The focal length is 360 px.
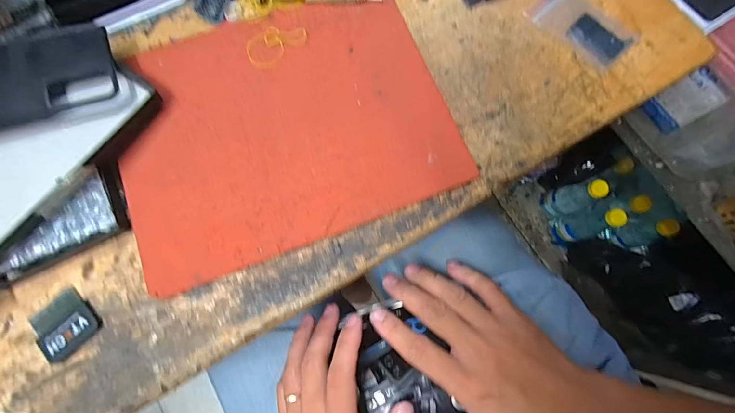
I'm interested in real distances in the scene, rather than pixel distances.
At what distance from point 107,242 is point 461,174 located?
0.27m

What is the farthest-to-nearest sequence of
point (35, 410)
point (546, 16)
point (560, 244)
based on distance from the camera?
1. point (560, 244)
2. point (546, 16)
3. point (35, 410)

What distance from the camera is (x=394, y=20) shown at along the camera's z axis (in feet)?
0.97

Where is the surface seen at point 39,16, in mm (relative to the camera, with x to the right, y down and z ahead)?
(-248, -144, 272)

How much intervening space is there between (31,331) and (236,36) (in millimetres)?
262

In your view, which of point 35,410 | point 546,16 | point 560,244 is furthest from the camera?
point 560,244

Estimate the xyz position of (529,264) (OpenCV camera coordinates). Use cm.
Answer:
(16.2, 5.8, 36.0)

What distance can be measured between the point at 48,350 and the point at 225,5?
291mm

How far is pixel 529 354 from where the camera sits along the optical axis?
0.26 metres

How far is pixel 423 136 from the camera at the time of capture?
0.898 ft

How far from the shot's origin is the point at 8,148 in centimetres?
25.1

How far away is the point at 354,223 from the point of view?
10.33 inches

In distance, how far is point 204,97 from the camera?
0.932 feet

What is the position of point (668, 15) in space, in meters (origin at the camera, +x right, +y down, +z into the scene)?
(0.247, -0.156, 0.294)

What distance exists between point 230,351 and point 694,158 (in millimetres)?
513

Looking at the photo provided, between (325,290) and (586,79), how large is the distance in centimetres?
26.1

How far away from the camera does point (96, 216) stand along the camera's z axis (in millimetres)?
247

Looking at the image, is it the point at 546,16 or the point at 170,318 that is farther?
the point at 546,16

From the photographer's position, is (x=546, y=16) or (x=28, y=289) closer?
(x=28, y=289)

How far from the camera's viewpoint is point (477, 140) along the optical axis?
27.8 centimetres

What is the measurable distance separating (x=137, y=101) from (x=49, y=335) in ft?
0.57

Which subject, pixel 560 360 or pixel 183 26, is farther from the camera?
pixel 183 26

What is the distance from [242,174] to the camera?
0.876ft
